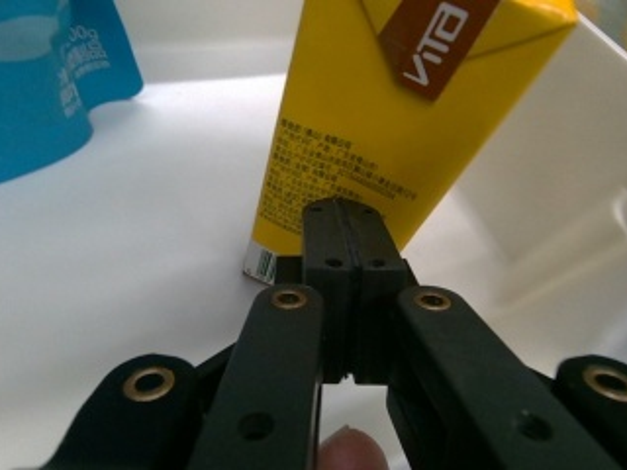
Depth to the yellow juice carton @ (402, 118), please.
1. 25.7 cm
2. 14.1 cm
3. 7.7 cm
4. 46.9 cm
3
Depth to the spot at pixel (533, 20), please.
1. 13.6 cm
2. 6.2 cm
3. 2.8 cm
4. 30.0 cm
2
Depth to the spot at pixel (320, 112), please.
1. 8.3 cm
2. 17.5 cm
1
